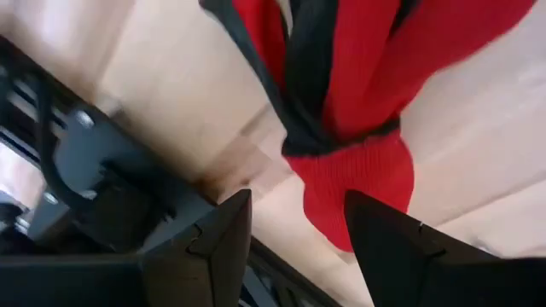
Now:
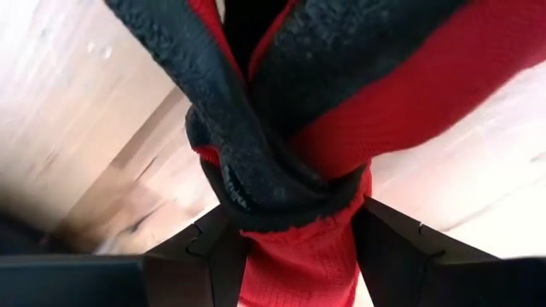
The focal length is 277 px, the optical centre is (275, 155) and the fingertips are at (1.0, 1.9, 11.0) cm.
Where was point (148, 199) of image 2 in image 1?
[261, 160]
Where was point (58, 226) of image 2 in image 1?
[198, 177]
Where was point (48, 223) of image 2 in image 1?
[192, 175]
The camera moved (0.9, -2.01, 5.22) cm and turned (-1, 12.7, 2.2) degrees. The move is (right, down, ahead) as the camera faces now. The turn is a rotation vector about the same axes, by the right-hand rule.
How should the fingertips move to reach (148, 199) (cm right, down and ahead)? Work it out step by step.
In image 1: (261, 160)
Lens distortion: small
With the camera's turn undone = (261, 160) rotated by (1, -12.7, -2.2) degrees = (198, 157)
Parallax in x = 198 - 148 = 50 px
Pixels from centre = 198 - 275 = -77 px
Depth = (focal length * move right - pixels from centre * move ahead) / parallax = (277 * 0.9 - (-77) * 5.22) / 50 = (249.3 - (-401.94)) / 50 = 651.24 / 50 = 13.0 cm
Right of the camera = (x - centre x) * depth / focal length = (148 - 275) * 13.0 / 277 = -6.0 cm
Down from the camera = (y - centre y) * depth / focal length = (199 - 155) * 13.0 / 277 = 2.1 cm
Offset = (right, down, depth) - fingertips = (-6.0, 2.1, 13.0) - (1.0, 1.9, 11.0) = (-7.0, 0.2, 2.0) cm
Between the fingers? no
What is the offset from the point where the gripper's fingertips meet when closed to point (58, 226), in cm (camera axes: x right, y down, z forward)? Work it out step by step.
In image 1: (198, 177)
Lens distortion: small
With the camera's turn undone = (198, 177) rotated by (1, -12.7, -2.2) degrees = (127, 178)
Parallax in x = 127 - 58 = 69 px
Pixels from centre = 127 - 275 = -148 px
Depth = (focal length * move right - pixels from centre * move ahead) / parallax = (277 * 0.9 - (-148) * 5.22) / 69 = (249.3 - (-772.56)) / 69 = 1021.86 / 69 = 14.8 cm
Right of the camera = (x - centre x) * depth / focal length = (58 - 275) * 14.8 / 277 = -11.6 cm
Down from the camera = (y - centre y) * depth / focal length = (226 - 155) * 14.8 / 277 = 3.8 cm
Offset = (right, down, depth) - fingertips = (-11.6, 3.8, 14.8) - (1.0, 1.9, 11.0) = (-12.6, 1.9, 3.8) cm
Between the fingers? no
